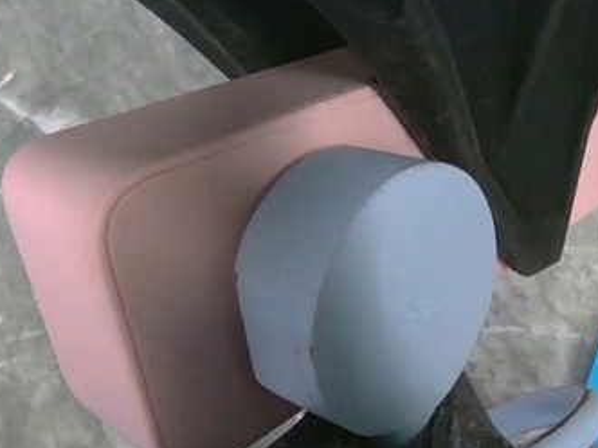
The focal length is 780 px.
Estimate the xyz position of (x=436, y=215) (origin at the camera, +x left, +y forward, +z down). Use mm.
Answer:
(-18, 97, -1)

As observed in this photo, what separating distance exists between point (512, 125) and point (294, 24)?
4.0 centimetres

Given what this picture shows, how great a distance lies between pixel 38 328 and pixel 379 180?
285mm

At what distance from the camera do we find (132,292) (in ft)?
0.316

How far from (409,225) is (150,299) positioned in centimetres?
3.2

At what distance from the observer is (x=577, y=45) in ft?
0.398

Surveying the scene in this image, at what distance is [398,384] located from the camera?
102mm

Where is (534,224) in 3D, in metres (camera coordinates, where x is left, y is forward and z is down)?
(-0.041, 0.133, 0.000)

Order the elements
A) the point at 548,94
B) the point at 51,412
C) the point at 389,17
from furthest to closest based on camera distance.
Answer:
the point at 51,412, the point at 548,94, the point at 389,17

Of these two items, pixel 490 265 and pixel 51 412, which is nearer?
pixel 490 265

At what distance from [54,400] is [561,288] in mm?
214

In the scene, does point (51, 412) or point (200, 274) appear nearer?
point (200, 274)

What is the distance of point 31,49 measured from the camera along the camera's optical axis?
371mm

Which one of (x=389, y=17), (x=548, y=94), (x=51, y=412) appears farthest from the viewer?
(x=51, y=412)

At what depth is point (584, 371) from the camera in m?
0.287

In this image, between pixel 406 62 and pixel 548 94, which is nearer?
pixel 406 62

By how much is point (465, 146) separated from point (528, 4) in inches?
0.89

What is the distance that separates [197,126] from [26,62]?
293mm

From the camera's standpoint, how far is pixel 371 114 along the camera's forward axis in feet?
0.366

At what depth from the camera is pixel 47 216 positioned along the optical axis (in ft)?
0.322

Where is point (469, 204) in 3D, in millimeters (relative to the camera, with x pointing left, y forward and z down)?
(-22, 100, -3)

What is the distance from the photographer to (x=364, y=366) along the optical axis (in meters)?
0.097

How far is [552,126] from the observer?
4.95 inches
